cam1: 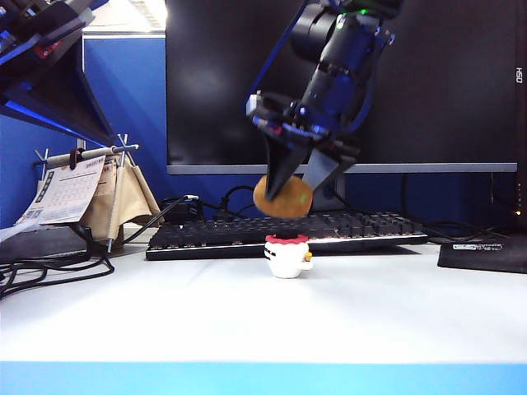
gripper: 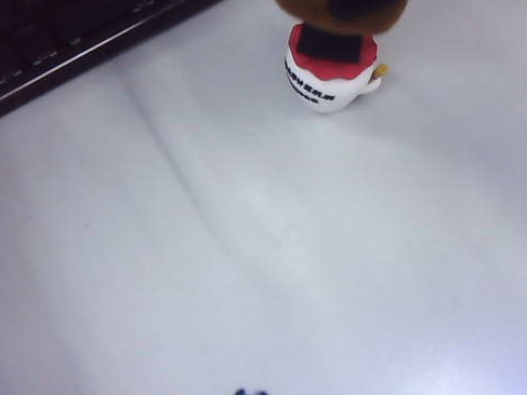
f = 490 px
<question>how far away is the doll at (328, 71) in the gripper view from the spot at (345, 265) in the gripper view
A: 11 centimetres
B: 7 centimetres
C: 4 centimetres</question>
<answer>A</answer>
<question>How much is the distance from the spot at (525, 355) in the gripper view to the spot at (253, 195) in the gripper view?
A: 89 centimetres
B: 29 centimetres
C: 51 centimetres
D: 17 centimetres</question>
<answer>D</answer>
